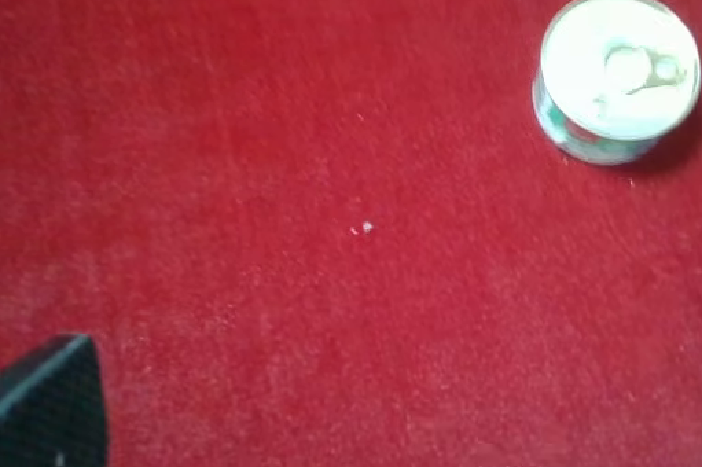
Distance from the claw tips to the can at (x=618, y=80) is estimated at 0.24 m.
